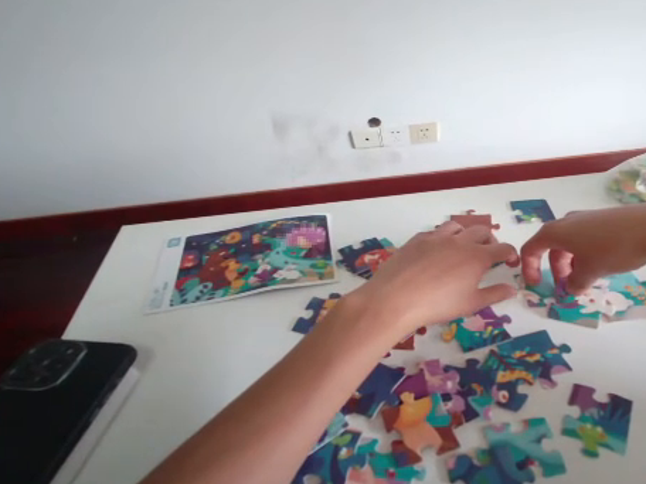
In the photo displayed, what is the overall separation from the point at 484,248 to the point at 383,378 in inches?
6.09

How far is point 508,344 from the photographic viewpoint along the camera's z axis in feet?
1.127

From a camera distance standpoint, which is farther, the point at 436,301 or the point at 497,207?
the point at 497,207

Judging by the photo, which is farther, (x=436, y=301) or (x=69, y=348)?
(x=69, y=348)

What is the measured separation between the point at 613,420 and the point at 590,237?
6.83 inches

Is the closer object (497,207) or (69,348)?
(69,348)

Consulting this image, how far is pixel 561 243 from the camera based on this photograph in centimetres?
30.6

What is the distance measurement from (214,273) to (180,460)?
244 mm

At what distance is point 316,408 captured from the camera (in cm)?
27.8

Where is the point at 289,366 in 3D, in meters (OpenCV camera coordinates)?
(-0.018, 0.100, 0.292)

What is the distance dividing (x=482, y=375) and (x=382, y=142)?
1143 mm

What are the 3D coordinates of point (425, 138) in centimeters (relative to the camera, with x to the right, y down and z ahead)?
(31.6, -42.4, 131.4)

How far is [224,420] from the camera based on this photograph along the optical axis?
28.4 centimetres

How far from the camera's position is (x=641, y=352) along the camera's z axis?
309 millimetres

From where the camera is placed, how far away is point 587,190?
440mm

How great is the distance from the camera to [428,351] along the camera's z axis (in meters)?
0.359

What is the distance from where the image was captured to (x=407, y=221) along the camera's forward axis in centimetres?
48.0

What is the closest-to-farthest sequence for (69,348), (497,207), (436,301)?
(436,301) < (69,348) < (497,207)

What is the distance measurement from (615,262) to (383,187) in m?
1.364

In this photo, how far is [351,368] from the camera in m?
0.283

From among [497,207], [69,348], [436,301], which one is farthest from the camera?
[497,207]

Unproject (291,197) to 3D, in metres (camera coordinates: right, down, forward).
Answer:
(-0.098, -0.205, 1.596)

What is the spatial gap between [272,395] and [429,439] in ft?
0.400
